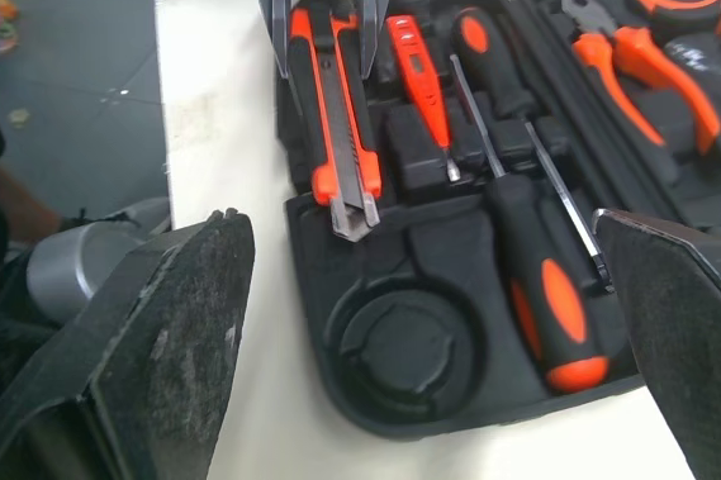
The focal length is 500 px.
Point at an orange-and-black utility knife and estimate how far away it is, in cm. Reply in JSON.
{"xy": [322, 48], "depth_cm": 25.2}
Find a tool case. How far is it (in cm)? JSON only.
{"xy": [423, 353], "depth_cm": 18.5}
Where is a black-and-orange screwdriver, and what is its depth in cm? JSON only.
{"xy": [548, 302], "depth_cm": 18.6}
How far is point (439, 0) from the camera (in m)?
0.311
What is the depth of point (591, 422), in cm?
18.0
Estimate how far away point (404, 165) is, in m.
0.232
